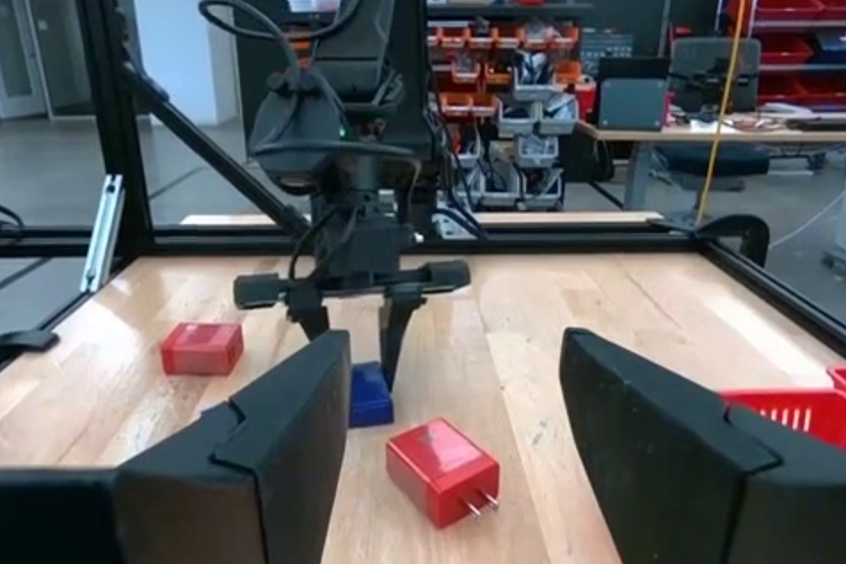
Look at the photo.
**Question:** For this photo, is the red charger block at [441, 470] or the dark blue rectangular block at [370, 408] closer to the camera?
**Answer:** red charger block

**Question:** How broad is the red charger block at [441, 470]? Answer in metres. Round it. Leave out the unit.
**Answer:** 0.06

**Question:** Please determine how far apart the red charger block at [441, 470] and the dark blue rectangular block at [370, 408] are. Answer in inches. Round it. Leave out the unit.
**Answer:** 4

